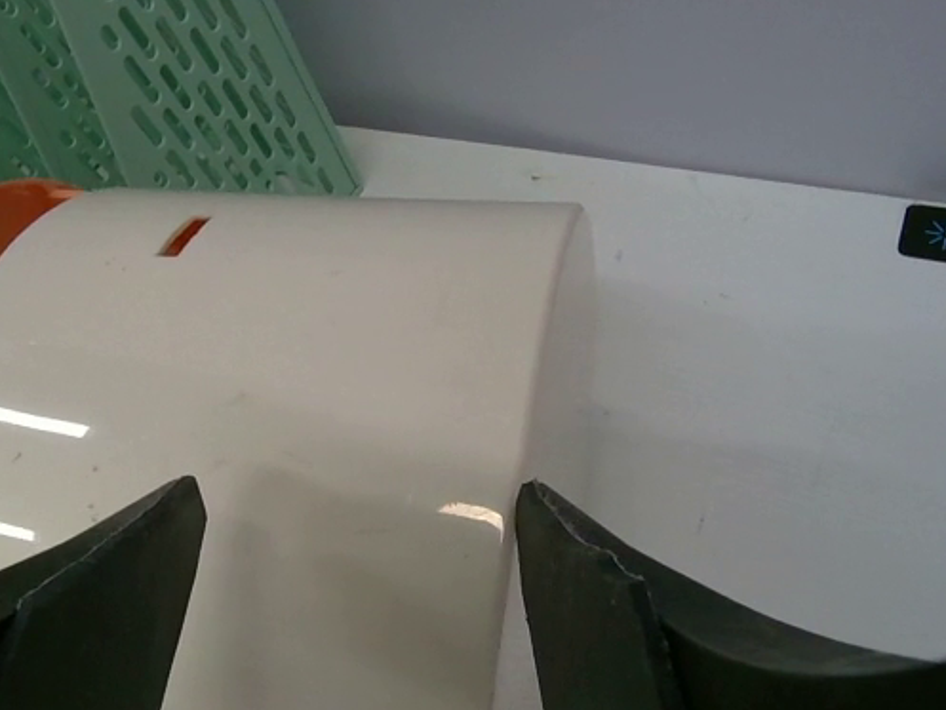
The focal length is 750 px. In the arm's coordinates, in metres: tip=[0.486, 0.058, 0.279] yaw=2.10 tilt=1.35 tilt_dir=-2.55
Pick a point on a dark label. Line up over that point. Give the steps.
Dark label: at (945, 235)
Going straight down, the gripper lands at: (365, 508)
Offset right in the picture ~ 0.244 m
Offset up in the picture ~ 0.212 m
Picture right, in the arm's axes = (cos(yaw), sin(yaw)) = (cos(2.10), sin(2.10)) = (-0.505, 0.863)
Picture up, in the arm's axes = (-sin(yaw), cos(yaw)) = (-0.863, -0.505)
Move = offset right * picture right + offset up * picture up = 0.244 * (-0.505, 0.863) + 0.212 * (-0.863, -0.505) = (-0.306, 0.104) m
Goal = tip + move = (0.486, 0.058) + (-0.306, 0.104) = (0.180, 0.162) m
Length of the move = sqrt((-0.306)**2 + 0.104**2) = 0.323 m
Lined up before the move (within 0.02 m)? 0.323 >= 0.02, so no
